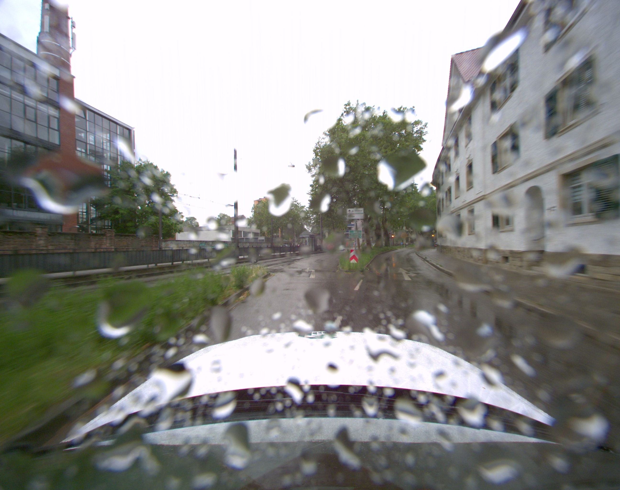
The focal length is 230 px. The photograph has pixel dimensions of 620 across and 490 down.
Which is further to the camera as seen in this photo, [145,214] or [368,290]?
[145,214]

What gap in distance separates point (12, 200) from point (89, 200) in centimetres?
544

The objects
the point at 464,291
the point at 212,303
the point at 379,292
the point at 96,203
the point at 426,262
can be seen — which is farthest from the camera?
the point at 96,203

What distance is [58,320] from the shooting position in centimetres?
348

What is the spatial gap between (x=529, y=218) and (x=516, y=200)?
1.03 meters

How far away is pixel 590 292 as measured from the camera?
19.3ft

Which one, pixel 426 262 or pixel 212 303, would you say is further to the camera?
pixel 426 262

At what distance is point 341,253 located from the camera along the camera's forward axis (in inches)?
541

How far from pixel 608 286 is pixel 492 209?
741 centimetres

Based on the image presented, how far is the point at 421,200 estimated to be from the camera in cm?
7281

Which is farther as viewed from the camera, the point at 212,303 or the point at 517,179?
the point at 517,179

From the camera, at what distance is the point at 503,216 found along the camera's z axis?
37.7 ft

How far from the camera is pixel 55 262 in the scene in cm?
825

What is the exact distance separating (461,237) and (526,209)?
8800mm

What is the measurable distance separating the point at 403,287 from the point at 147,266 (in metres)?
11.9

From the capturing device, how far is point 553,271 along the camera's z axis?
7.93m

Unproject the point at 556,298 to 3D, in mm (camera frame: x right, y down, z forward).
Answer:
(5660, 1255, 5413)

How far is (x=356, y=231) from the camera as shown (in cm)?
1894

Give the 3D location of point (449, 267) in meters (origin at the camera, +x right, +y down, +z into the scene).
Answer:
(7.39, 1.26, 12.68)

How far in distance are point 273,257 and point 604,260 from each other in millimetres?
21309

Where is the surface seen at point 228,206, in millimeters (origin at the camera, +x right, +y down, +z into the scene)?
(-7129, -3015, 19213)

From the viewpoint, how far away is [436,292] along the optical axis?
706 cm

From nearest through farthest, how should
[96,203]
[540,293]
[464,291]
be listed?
[540,293], [464,291], [96,203]
